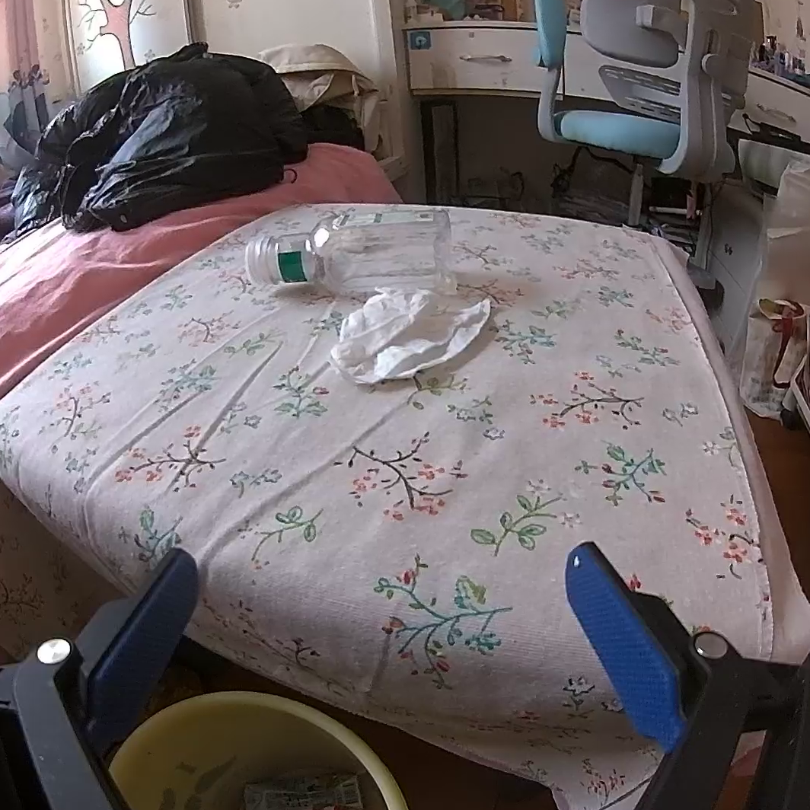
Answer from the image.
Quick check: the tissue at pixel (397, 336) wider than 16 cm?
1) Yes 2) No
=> 2
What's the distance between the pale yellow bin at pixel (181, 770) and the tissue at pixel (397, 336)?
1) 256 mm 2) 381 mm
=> 2
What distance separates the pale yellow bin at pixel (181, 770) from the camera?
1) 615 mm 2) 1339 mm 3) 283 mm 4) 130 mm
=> 3
